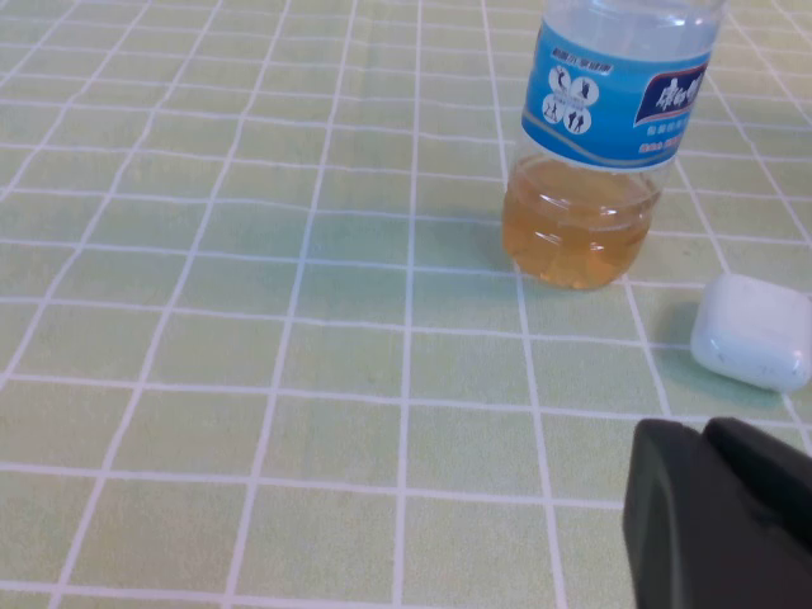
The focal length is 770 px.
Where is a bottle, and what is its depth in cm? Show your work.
Location: (618, 64)
Edges: (524, 108), (675, 153)
Size in the image = sqrt((675 - 524)**2 + (153 - 108)**2) = 158 px
Physical size ~ 6.9 cm
Depth = focal length * physical size / size in the image = 770 * 6.9 / 158 = 33.6 cm
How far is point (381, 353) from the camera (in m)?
0.35
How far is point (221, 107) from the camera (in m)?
0.51
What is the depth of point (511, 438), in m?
0.32
